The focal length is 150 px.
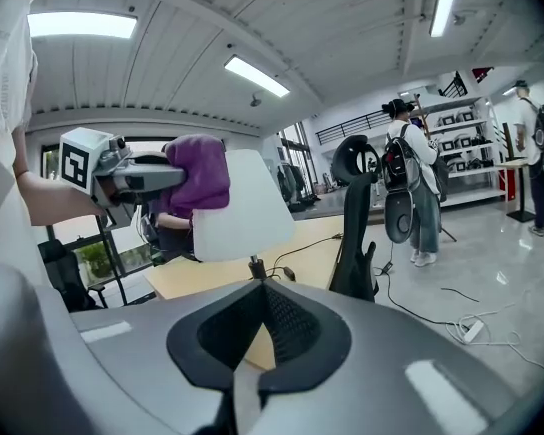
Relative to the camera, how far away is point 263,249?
0.216m

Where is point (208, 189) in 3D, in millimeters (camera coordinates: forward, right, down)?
(187, -84, -36)

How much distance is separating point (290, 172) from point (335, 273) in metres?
4.038

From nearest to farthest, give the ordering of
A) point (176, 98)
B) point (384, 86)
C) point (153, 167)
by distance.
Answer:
point (153, 167) < point (176, 98) < point (384, 86)

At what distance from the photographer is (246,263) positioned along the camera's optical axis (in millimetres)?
640

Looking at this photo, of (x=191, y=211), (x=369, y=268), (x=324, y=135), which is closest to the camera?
(x=191, y=211)

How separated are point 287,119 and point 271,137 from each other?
1.077 m

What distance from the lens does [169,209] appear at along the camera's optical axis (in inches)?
7.90

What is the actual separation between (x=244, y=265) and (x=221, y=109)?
312.6cm

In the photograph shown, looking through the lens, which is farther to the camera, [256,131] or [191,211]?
[256,131]

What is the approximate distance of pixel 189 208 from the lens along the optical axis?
0.695ft

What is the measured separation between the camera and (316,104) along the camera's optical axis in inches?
117.53

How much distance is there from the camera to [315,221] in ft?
3.376

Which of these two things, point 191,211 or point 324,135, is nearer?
point 191,211

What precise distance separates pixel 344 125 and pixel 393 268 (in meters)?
6.682

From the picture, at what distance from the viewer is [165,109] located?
72.44 inches

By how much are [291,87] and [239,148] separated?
5.830ft

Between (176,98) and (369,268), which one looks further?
(176,98)

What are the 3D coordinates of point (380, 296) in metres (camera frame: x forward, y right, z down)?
(1.047, 0.902, 0.667)

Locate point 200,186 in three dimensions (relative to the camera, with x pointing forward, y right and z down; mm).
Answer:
(184, -95, -40)

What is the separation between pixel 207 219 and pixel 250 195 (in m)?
0.076

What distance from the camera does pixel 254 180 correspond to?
0.236 m

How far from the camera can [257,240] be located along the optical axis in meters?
0.216
